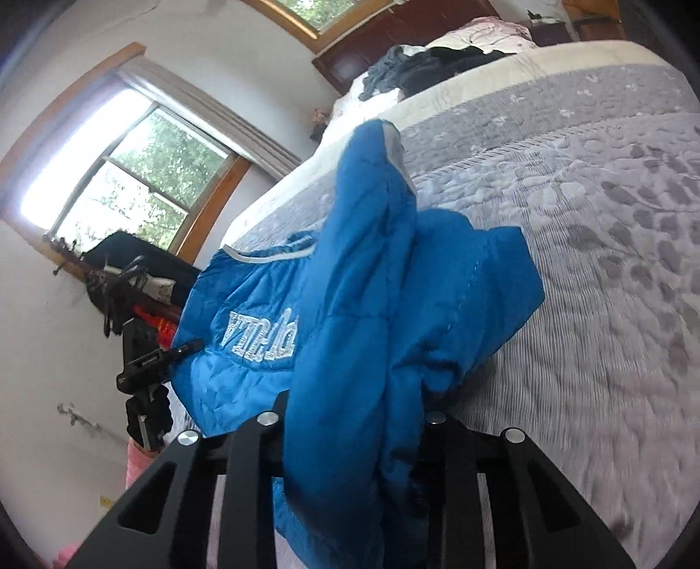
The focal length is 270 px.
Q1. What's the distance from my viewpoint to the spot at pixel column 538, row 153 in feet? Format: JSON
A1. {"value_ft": 0.6}

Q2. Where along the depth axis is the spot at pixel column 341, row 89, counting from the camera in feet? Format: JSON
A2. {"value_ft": 7.0}

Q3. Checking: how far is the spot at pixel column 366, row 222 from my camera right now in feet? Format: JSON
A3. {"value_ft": 0.3}

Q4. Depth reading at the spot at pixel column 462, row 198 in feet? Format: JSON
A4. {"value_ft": 0.8}

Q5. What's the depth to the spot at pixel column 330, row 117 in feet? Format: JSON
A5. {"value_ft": 7.4}

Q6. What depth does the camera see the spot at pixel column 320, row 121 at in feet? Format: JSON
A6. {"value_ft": 7.7}

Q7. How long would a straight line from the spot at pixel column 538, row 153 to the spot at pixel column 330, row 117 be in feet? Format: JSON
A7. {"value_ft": 8.8}

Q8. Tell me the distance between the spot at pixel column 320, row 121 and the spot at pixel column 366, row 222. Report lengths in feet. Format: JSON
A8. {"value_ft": 9.6}

